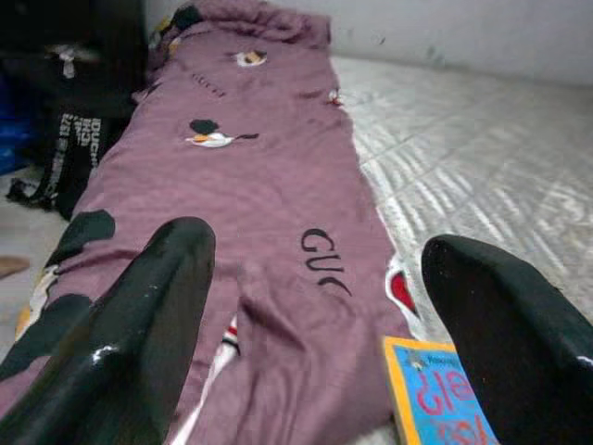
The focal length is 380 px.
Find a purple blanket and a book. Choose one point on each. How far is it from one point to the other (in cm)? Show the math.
Purple blanket: at (235, 141), depth ≈ 67.5 cm
Book: at (437, 407), depth ≈ 32.8 cm
Difference across the image ≈ 38.7 cm
Depth difference = 67.5 - 32.8 = 34.7 cm
Total distance = √(difference across the image² + depth difference²) = √(38.7² + 34.7²) = 52.0 cm
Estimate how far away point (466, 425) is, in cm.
32.1
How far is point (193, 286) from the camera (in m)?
0.084
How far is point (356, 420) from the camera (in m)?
0.296
